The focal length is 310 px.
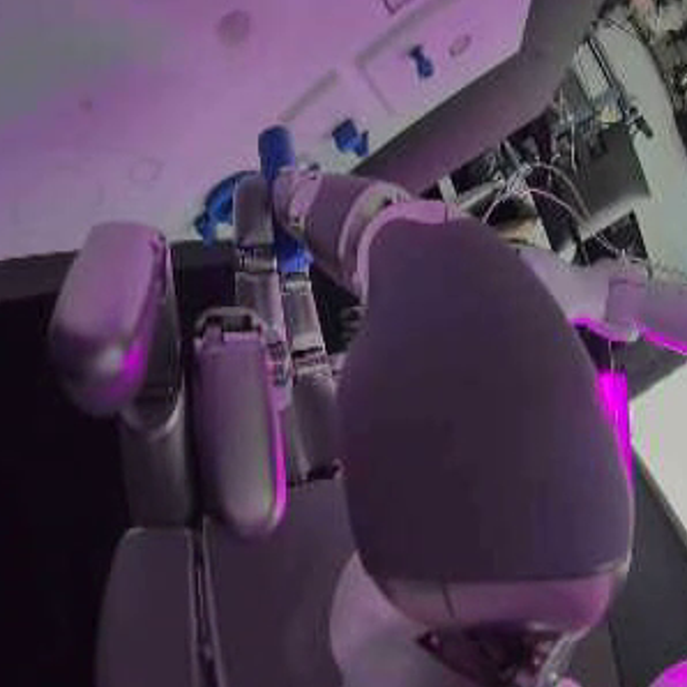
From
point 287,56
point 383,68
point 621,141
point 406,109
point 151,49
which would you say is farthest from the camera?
point 621,141

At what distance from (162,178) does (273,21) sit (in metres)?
0.118

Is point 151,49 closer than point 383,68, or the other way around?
point 151,49

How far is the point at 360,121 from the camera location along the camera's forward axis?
25.5 cm

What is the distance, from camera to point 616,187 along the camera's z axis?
1054 mm

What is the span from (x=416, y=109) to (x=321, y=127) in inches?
4.78

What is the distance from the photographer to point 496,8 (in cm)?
16.9

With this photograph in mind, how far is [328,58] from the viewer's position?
16.5 cm

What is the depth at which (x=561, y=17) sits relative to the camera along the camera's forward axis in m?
0.208

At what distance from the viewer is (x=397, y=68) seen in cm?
20.0

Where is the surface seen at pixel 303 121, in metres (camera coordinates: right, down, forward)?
(-0.033, -0.139, 0.216)

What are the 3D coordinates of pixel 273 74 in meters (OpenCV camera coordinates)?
(-0.045, -0.129, 0.156)

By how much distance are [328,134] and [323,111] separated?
0.034m

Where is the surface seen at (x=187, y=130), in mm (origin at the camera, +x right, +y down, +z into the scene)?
(-98, -102, 158)

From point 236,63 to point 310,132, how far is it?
10.8 cm

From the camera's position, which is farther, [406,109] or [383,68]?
[406,109]

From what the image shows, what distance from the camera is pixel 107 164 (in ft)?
0.456

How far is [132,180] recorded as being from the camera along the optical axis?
16.7 cm

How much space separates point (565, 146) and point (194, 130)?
175.9cm

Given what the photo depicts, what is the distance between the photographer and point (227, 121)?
0.172 meters

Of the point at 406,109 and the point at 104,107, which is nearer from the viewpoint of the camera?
the point at 104,107

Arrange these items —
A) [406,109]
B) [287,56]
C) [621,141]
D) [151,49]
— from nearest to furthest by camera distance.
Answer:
[151,49] < [287,56] < [406,109] < [621,141]

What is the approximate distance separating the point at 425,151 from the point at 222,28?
1.309 feet
